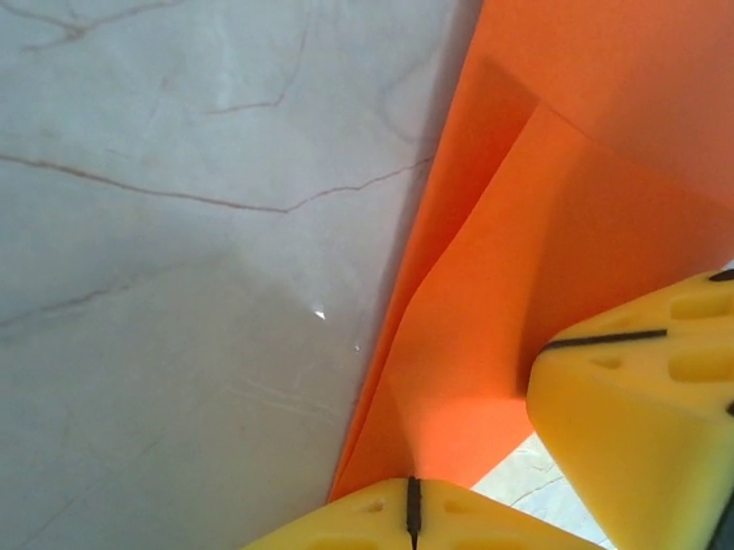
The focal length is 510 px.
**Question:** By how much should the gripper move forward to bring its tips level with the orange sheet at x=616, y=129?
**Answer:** 0.026m

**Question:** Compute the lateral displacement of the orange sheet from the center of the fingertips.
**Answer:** 0.035m right

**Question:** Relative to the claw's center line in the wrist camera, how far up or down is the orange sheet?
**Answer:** 0.062m up

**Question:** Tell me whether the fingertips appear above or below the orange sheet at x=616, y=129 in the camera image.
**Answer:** below

